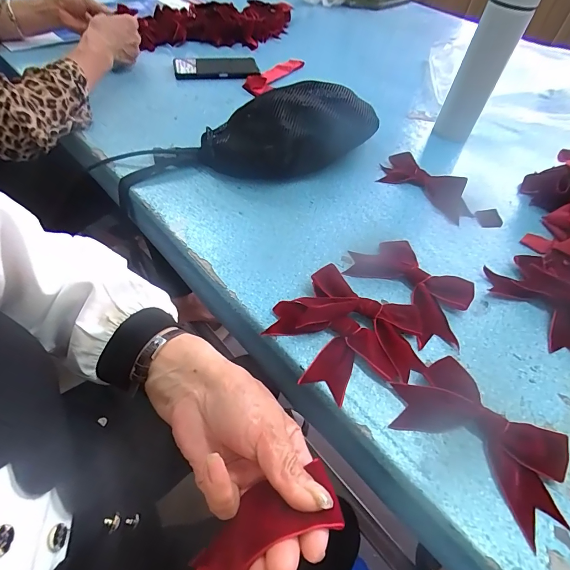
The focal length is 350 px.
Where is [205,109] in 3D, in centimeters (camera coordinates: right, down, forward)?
(-14.0, -31.1, 62.6)

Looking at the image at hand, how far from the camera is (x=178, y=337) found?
0.266m

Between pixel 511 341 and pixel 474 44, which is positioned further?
pixel 474 44

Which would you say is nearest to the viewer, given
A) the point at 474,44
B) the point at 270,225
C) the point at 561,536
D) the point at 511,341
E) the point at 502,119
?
the point at 561,536

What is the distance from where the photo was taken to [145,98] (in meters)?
0.625

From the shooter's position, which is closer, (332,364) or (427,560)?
(332,364)

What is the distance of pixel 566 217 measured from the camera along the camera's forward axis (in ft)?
1.525

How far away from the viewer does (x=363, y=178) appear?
523mm

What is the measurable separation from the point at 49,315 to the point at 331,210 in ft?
1.112

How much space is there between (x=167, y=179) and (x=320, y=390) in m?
0.347

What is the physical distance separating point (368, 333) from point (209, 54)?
73.9 cm

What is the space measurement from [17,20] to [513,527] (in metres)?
1.103

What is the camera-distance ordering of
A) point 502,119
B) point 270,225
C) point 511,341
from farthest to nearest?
point 502,119, point 270,225, point 511,341

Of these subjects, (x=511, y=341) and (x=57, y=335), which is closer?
(x=57, y=335)

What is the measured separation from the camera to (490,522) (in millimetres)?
267

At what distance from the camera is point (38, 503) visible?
18.7 cm

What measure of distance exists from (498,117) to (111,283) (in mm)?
710

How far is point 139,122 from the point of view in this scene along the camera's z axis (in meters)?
0.580

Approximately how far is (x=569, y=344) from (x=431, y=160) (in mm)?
343

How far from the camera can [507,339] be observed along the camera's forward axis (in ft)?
1.222

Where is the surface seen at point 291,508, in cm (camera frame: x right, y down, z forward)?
(0.4, 12.5, 19.9)

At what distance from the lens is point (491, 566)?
25.2 cm

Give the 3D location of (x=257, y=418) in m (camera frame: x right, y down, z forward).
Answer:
(-0.016, 0.081, 0.214)
